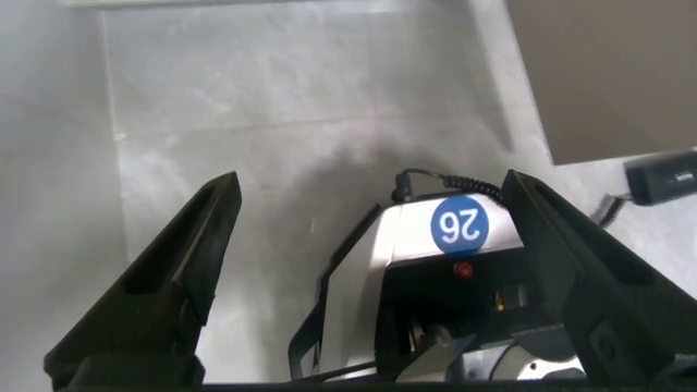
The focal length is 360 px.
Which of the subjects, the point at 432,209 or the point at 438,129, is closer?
the point at 432,209

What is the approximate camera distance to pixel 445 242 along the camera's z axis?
1.867 feet

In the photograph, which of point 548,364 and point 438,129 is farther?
point 438,129

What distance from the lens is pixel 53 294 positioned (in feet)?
1.66

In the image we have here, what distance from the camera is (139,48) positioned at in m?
0.72

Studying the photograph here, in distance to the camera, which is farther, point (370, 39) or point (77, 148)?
point (370, 39)

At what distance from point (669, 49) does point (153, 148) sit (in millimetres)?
900

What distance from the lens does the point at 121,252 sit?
70.2cm

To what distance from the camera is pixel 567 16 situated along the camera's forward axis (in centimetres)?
64.5

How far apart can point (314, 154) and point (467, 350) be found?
493 mm

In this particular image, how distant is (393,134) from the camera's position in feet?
2.66

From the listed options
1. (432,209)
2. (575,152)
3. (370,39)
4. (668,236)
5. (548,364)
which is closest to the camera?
(548,364)

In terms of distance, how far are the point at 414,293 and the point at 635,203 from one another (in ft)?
2.40

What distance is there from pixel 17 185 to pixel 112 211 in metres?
0.23

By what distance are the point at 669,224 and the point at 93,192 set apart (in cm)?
132.8

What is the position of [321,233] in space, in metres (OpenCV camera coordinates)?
(-0.059, 0.075, 0.777)

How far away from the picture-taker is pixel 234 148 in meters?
0.76

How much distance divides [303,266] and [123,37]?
0.60 meters

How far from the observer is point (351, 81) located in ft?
2.59

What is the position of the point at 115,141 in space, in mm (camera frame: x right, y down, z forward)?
(-476, -119, 721)

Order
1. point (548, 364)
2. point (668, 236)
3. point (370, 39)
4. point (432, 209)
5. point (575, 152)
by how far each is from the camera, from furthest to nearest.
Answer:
point (668, 236)
point (370, 39)
point (575, 152)
point (432, 209)
point (548, 364)

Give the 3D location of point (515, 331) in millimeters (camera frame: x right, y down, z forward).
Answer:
(219, 174, 466)

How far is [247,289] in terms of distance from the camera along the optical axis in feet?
2.46
